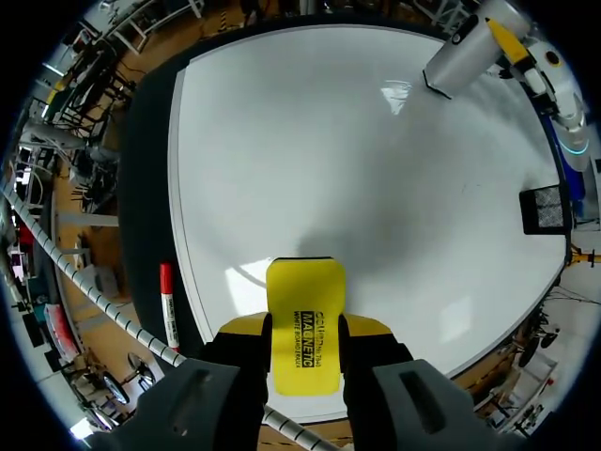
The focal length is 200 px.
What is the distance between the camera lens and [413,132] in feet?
0.603

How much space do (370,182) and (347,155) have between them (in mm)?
35

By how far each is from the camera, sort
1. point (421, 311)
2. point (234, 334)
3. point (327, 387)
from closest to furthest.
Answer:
point (234, 334) → point (327, 387) → point (421, 311)

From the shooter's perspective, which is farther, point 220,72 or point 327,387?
point 220,72

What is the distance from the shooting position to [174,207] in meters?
0.192

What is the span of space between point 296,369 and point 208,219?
16.4 cm

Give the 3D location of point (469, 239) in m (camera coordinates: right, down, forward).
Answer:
(0.197, 0.011, 0.179)

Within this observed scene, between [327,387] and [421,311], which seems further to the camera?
[421,311]

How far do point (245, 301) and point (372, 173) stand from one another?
7.17 inches

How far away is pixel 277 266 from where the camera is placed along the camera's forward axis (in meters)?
0.107

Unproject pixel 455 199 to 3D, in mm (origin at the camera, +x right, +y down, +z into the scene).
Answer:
(175, -36, 181)

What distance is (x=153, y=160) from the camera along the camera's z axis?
199 mm

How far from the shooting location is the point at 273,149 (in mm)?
189

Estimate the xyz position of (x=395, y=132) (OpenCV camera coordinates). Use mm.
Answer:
(100, -109, 185)

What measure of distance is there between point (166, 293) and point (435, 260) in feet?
1.023

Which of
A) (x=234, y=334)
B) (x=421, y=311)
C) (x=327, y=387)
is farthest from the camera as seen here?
(x=421, y=311)

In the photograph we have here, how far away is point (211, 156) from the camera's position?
0.627 feet

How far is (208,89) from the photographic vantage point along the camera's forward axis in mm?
194

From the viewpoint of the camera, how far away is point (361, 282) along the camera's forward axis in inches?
7.22

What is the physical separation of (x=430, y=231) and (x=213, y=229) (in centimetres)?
22.9

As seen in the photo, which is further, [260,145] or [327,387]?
[260,145]

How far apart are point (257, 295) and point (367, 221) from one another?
130 millimetres

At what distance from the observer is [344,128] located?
187 mm
